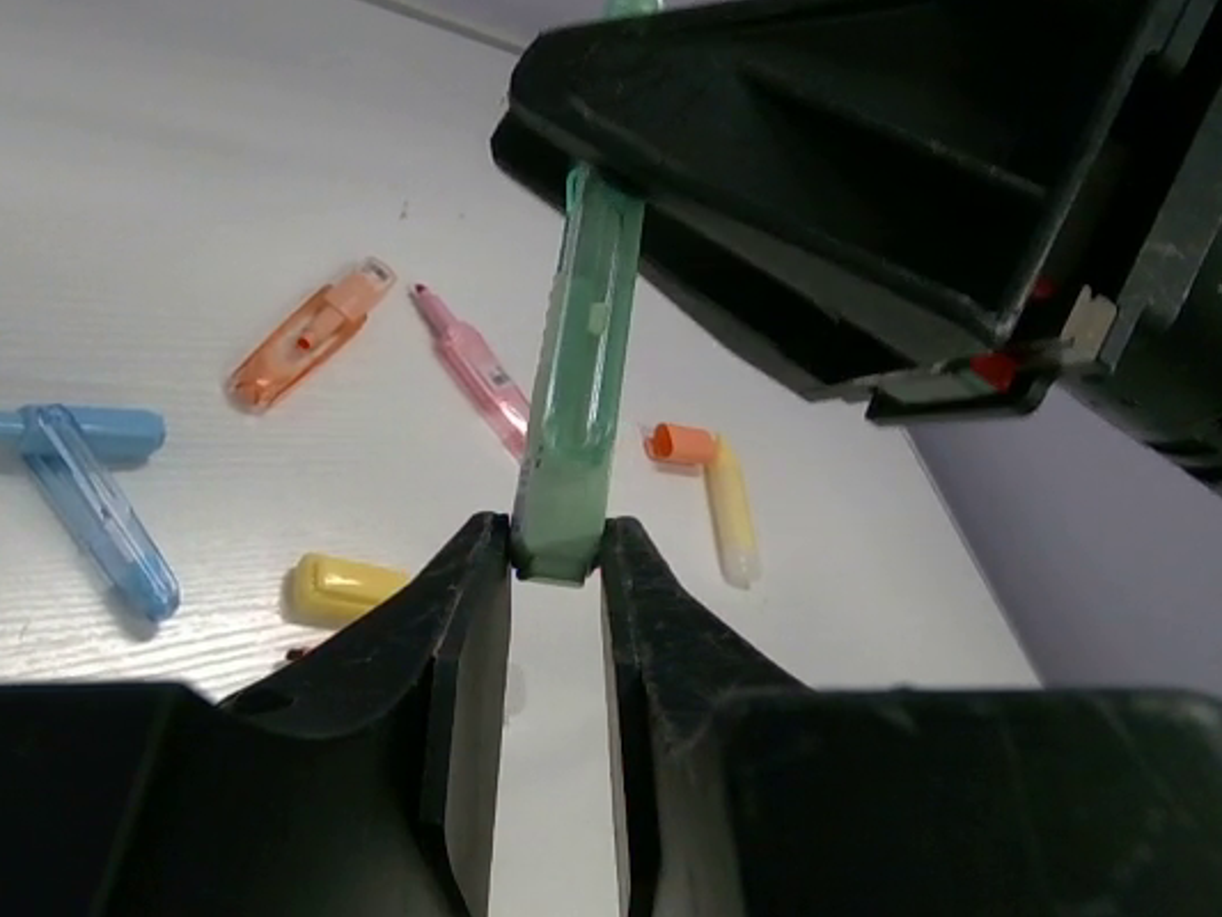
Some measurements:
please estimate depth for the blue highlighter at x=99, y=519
12 in.
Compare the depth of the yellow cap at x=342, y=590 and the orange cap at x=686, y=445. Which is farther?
The orange cap.
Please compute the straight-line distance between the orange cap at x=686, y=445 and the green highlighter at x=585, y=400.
16 in.
